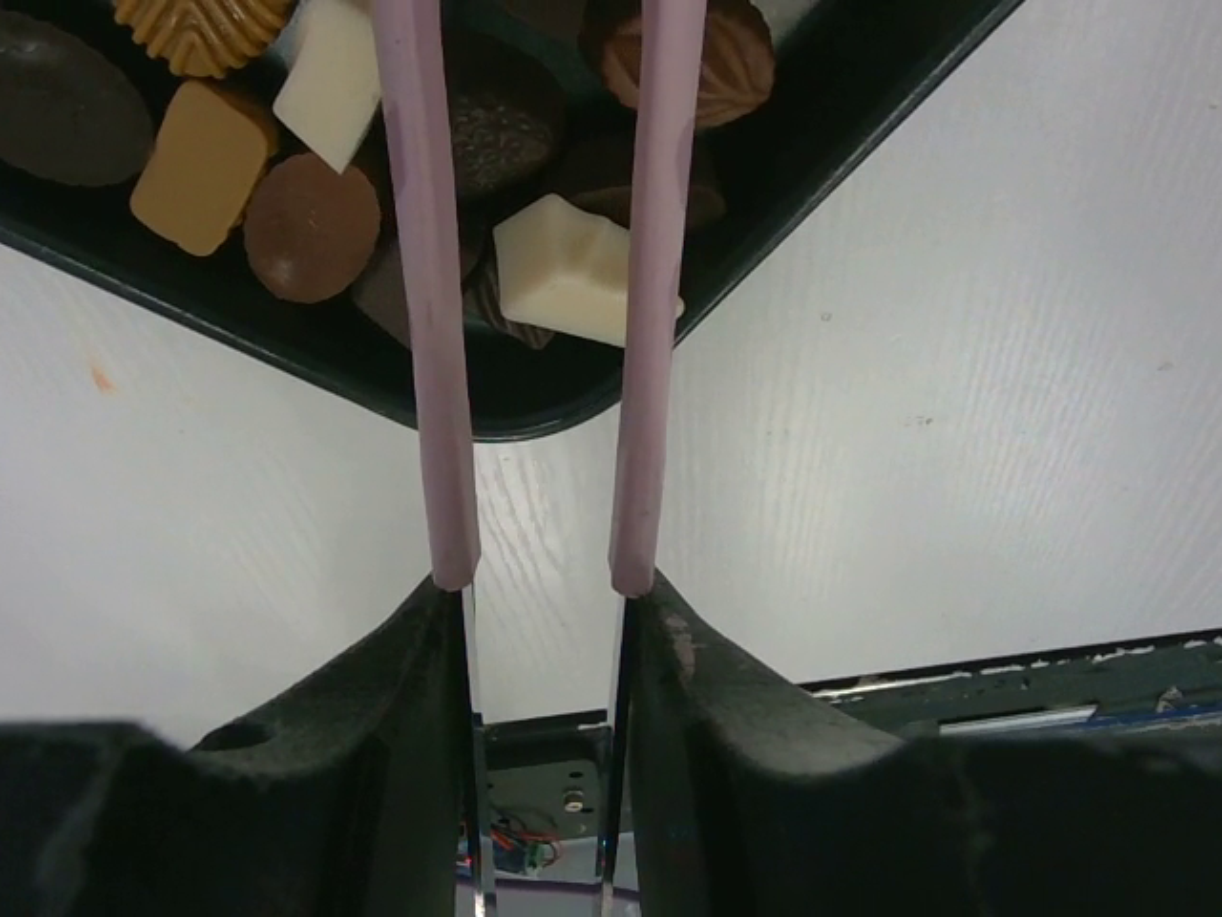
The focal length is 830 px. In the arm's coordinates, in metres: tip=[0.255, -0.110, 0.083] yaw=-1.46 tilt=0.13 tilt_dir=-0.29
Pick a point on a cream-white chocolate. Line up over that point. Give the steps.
Cream-white chocolate: pixel (558, 243)
Spot straight below the gripper: (534, 366)
Error right in the image ≈ 0.005 m
Error up in the image ≈ 0.041 m
Image right, in the arm's axes = (cos(yaw), sin(yaw)) = (cos(-1.46), sin(-1.46)) = (0.111, -0.994)
Image up, in the arm's axes = (-sin(yaw), cos(yaw)) = (0.994, 0.111)
Move = error right × image right + error up × image up = 0.005 × (0.111, -0.994) + 0.041 × (0.994, 0.111) = (0.041, 0.000) m
New position = tip + move = (0.255, -0.110) + (0.041, 0.000) = (0.296, -0.110) m
Distance to move = √(0.041² + 0.000²) = 0.041 m
Lined up already (within 0.02 m)? 0.041 ≥ 0.02, so no
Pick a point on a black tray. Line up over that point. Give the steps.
Black tray: pixel (867, 48)
Spot straight below the gripper: (534, 366)
Error right in the image ≈ 0.062 m
Error up in the image ≈ 0.069 m
Image right, in the arm's axes = (cos(yaw), sin(yaw)) = (cos(-1.46), sin(-1.46)) = (0.111, -0.994)
Image up, in the arm's axes = (-sin(yaw), cos(yaw)) = (0.994, 0.111)
Move = error right × image right + error up × image up = 0.062 × (0.111, -0.994) + 0.069 × (0.994, 0.111) = (0.075, -0.054) m
New position = tip + move = (0.255, -0.110) + (0.075, -0.054) = (0.330, -0.164) m
Distance to move = √(0.075² + (-0.054)²) = 0.092 m
Lined up already (within 0.02 m)? 0.092 ≥ 0.02, so no
